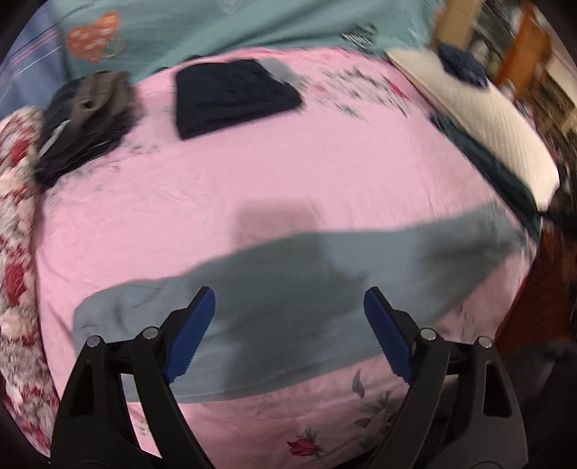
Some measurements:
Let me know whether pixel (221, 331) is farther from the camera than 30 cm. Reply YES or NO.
NO

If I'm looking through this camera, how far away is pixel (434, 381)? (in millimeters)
45 mm

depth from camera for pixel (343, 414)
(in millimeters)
175 mm

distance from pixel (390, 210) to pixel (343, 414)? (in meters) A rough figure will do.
0.27 m

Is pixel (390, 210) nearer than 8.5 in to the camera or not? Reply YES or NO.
NO

